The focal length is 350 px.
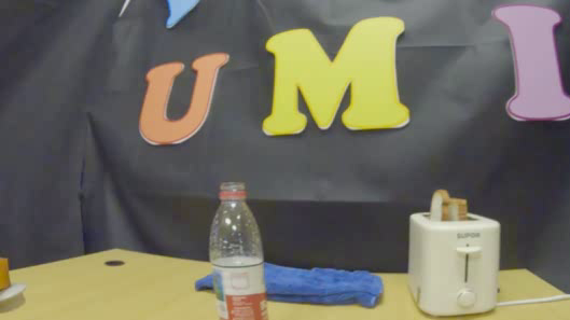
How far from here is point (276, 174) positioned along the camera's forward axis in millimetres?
806

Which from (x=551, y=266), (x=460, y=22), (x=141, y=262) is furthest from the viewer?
(x=141, y=262)

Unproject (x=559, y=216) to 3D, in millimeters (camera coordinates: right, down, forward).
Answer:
(529, 117, 511)

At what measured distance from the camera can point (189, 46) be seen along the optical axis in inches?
42.16

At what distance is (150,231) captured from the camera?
987 millimetres

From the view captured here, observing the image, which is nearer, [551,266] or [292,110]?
[551,266]

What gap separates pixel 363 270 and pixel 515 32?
68.7 cm

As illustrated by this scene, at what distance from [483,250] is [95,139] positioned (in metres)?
1.29

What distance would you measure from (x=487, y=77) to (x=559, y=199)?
1.057 ft

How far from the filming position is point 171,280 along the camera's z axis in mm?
689

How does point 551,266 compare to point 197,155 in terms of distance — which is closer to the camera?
point 551,266

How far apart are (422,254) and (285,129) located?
0.47 metres

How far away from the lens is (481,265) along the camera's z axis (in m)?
0.41

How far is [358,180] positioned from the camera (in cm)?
71.4

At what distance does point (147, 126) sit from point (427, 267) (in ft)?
3.14

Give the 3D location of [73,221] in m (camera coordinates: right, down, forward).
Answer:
(-0.798, 0.224, 1.089)

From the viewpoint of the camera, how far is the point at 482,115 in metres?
0.60

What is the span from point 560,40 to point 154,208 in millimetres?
1152

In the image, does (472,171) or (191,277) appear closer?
(472,171)

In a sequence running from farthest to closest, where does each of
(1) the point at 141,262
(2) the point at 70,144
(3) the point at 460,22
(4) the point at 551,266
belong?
(2) the point at 70,144 → (1) the point at 141,262 → (3) the point at 460,22 → (4) the point at 551,266

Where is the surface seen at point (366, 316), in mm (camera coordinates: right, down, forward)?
(118, 275, 476)

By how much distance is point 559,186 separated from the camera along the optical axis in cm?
51.2

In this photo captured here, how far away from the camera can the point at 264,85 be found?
87.7 centimetres
